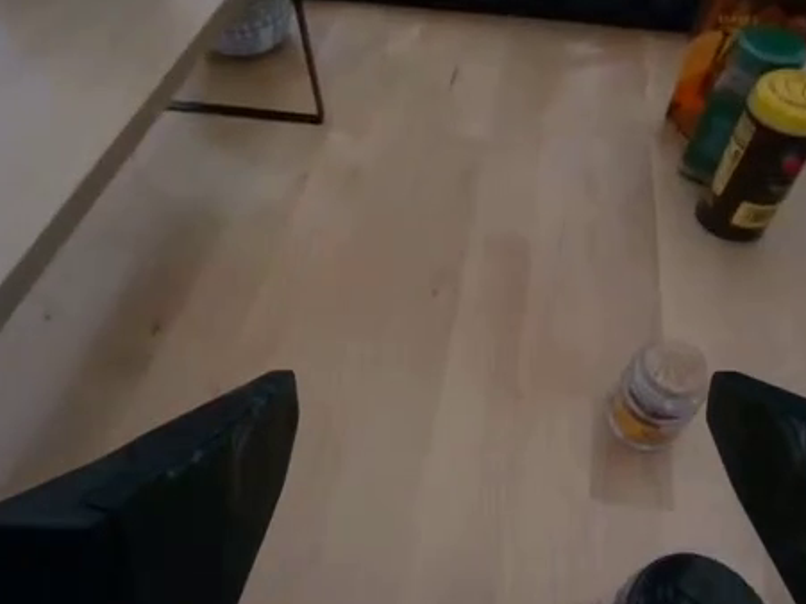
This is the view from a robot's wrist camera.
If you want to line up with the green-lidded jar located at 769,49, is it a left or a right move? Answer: Easy: right.
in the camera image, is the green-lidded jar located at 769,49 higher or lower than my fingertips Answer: In the camera image, the green-lidded jar located at 769,49 appears higher than the fingertips.
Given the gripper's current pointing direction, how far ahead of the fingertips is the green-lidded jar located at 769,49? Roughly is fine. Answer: 30 cm forward.
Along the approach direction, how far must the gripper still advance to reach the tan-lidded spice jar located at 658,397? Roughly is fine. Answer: Roughly 15 cm ahead of the tips.
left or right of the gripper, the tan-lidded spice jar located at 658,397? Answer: That's right.
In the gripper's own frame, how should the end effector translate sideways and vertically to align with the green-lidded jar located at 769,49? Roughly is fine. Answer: Shift 19 cm right and 8 cm up.
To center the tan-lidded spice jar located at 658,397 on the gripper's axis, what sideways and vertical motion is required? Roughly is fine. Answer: Shift 9 cm right and 9 cm down.
